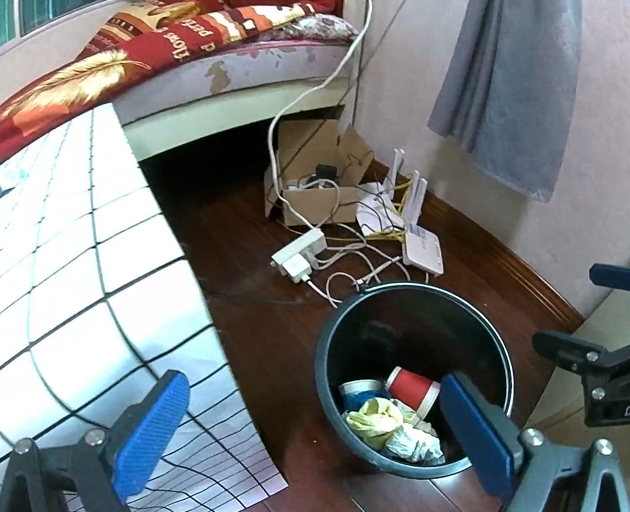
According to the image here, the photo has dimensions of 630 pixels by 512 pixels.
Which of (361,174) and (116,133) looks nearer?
(116,133)

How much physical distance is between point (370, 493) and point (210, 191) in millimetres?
946

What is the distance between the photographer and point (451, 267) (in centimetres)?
73.8

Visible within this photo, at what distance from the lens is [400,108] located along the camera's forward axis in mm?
798

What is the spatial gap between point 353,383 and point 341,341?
5.44 inches

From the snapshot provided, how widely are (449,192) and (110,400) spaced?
0.89m

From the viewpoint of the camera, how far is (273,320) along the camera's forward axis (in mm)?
607

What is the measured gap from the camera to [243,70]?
0.60 m

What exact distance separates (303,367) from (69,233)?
18.95 inches

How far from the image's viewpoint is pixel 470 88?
0.48m

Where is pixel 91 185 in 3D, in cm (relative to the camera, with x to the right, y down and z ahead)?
(-16.0, -5.6, 16.9)

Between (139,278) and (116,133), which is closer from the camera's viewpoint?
(139,278)

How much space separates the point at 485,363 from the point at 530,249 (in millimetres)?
497

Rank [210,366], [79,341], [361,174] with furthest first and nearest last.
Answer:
[361,174] > [210,366] > [79,341]

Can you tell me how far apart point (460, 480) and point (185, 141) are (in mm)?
920

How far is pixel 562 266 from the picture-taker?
575 millimetres

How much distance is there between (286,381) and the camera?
514mm

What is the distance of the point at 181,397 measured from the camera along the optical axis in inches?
3.76

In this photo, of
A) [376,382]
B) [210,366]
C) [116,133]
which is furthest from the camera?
[376,382]

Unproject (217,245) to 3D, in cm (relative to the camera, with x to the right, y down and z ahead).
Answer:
(-25.7, -3.2, 76.3)

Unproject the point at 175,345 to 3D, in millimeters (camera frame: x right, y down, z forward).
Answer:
(-63, 39, 120)

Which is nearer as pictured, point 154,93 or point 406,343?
point 406,343

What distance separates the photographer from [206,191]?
3.101ft
